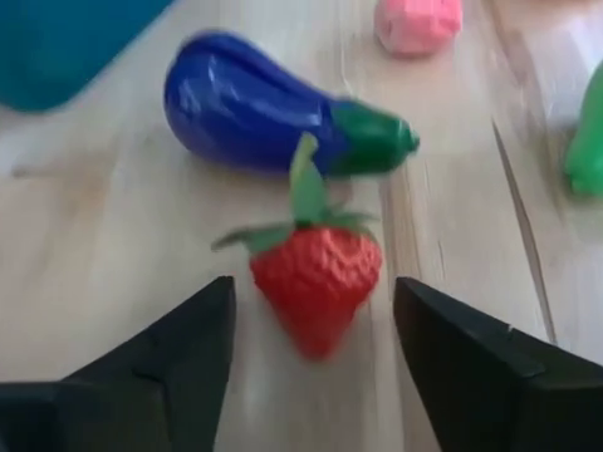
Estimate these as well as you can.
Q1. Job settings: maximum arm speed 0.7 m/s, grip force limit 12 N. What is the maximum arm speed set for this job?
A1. The maximum arm speed is 0.7 m/s.

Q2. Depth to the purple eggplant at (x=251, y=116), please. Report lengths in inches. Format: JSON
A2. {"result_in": 4.4}

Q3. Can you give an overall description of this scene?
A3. A wrist camera looks down at a pale wooden surface, with two black gripper fingers reaching in from the bottom. A red strawberry with green leaves lies in front of a shiny blue-purple eggplant with a green end. Parts of a teal object, a small pink object and a green object show near the edges.

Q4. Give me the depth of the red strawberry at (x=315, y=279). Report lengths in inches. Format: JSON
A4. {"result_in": 3.8}

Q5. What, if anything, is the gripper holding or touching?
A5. The gripper does not appear to be holding or touching anything.

